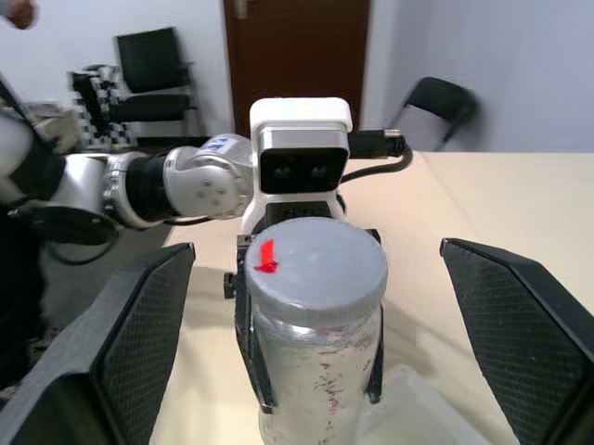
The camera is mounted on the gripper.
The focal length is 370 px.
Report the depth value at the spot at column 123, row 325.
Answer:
62 millimetres
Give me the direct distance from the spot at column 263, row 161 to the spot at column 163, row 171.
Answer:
131 millimetres
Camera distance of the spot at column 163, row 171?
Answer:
271 millimetres
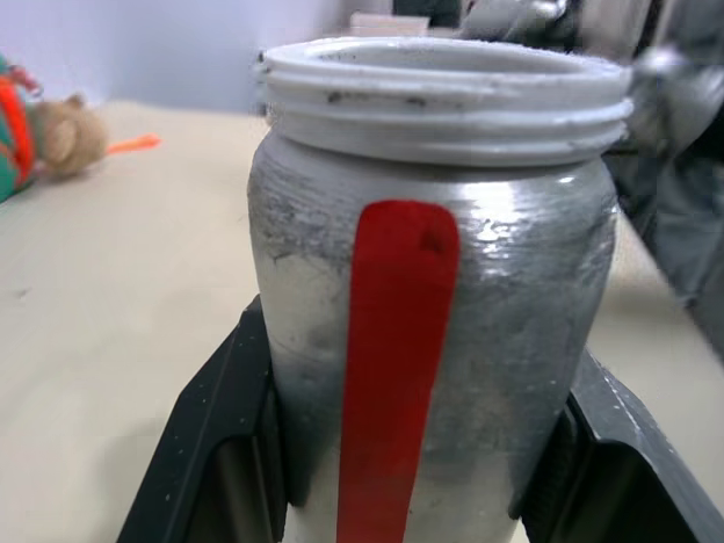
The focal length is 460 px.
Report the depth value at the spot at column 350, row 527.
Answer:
65 millimetres
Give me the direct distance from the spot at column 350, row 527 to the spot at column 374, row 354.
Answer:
30 millimetres
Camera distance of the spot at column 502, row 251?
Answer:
52 millimetres
